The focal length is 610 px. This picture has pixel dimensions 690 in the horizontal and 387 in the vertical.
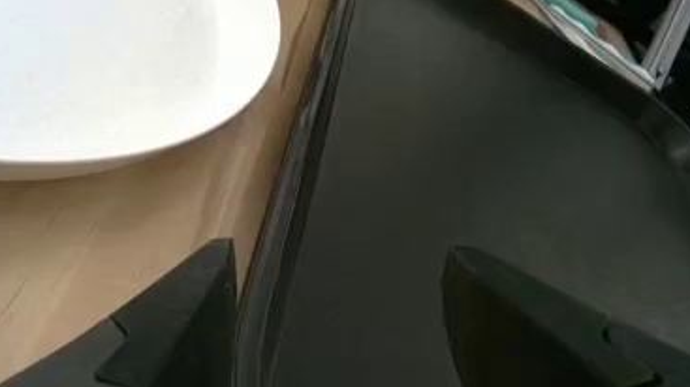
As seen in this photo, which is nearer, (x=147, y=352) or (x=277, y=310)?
(x=147, y=352)

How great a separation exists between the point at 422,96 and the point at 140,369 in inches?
10.43

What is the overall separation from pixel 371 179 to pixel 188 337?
18.4 cm

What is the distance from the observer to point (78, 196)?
0.562 ft

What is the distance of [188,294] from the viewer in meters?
0.081

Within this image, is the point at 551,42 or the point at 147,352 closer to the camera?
the point at 147,352

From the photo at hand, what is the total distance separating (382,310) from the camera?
21.2 centimetres

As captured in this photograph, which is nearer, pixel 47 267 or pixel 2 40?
pixel 47 267

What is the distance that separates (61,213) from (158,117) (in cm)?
5.2

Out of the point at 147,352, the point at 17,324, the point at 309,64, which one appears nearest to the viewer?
the point at 147,352

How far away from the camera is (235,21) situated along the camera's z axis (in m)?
0.255

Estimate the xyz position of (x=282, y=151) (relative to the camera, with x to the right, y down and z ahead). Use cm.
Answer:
(-2.4, -1.6, 22.9)

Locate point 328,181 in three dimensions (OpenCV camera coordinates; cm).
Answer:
(-0.7, -0.5, 23.6)

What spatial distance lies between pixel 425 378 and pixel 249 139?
0.102 metres

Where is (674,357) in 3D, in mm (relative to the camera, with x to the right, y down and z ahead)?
(35, 18, 70)

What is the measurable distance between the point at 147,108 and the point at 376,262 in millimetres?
98

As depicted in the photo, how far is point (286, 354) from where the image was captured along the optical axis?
0.181 metres

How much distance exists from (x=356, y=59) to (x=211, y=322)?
0.232 meters

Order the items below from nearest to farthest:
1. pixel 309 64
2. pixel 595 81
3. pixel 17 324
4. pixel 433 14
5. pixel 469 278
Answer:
pixel 469 278, pixel 17 324, pixel 309 64, pixel 433 14, pixel 595 81

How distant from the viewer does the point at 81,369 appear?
0.060m

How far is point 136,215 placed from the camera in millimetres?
179

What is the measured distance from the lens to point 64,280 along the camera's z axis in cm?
15.6

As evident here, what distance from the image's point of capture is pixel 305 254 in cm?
20.9
